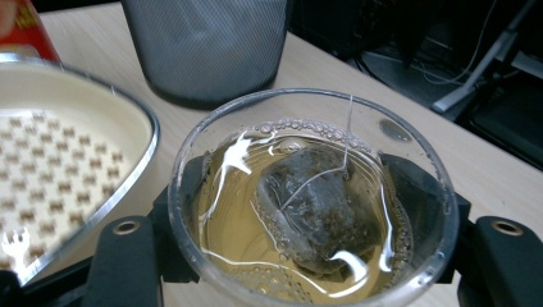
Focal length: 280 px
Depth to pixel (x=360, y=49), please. 177.9 centimetres.
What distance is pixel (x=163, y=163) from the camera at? 28.7 centimetres.
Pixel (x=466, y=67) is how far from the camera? 173.5 centimetres.
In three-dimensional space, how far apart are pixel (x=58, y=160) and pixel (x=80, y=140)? 1.6 centimetres.
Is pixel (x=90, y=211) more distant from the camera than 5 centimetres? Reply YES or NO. YES.
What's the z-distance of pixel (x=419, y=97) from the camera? 158.2 centimetres.
